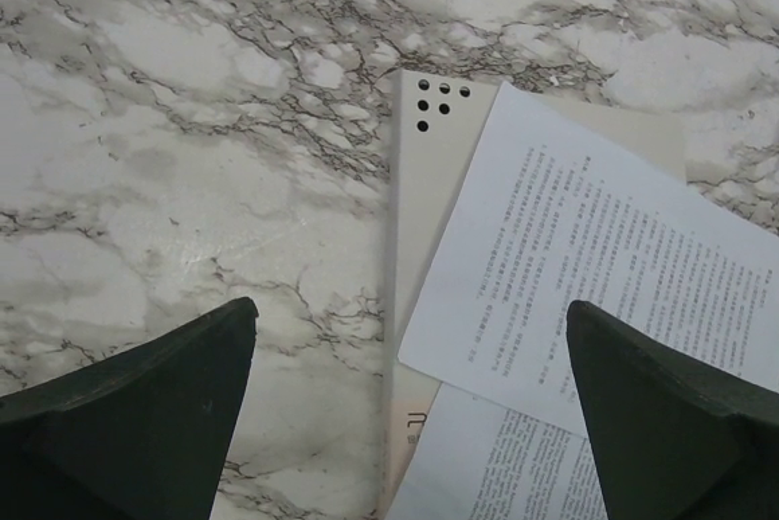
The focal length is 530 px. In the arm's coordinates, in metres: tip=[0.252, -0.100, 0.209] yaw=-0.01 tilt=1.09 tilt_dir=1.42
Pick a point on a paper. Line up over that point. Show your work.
Paper: at (562, 218)
Going straight down, the gripper lands at: (343, 333)
Error right in the picture ≈ 0.151 m
Error up in the picture ≈ 0.081 m
Picture right, in the arm's axes = (cos(yaw), sin(yaw)) = (cos(-0.01), sin(-0.01)) = (1.000, -0.010)
Picture up, in the arm's axes = (-sin(yaw), cos(yaw)) = (0.010, 1.000)
Move = error right · picture right + error up · picture up = 0.151 · (1.000, -0.010) + 0.081 · (0.010, 1.000) = (0.152, 0.079) m
Target = tip + move = (0.252, -0.100) + (0.152, 0.079) = (0.404, -0.021) m
Distance to move = √(0.152² + 0.079²) = 0.171 m
Lined up to begin with (within 0.02 m)? 0.171 ≥ 0.02, so no
